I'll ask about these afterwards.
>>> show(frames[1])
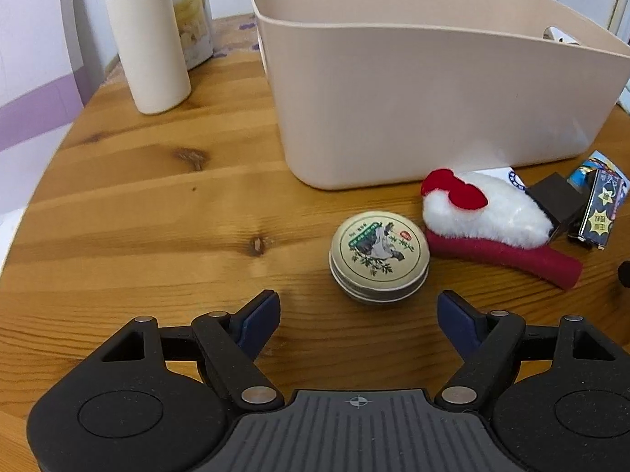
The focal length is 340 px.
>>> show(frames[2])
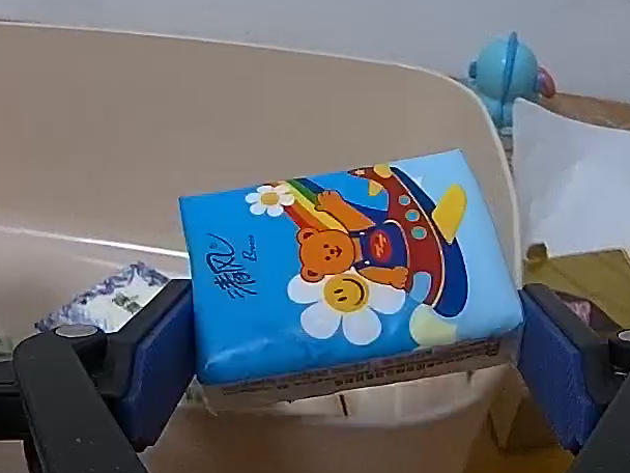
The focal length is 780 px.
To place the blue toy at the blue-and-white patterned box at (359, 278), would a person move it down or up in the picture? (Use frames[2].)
Down

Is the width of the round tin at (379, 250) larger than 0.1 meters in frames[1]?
Nope

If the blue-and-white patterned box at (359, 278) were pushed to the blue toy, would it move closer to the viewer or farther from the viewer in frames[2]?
Farther

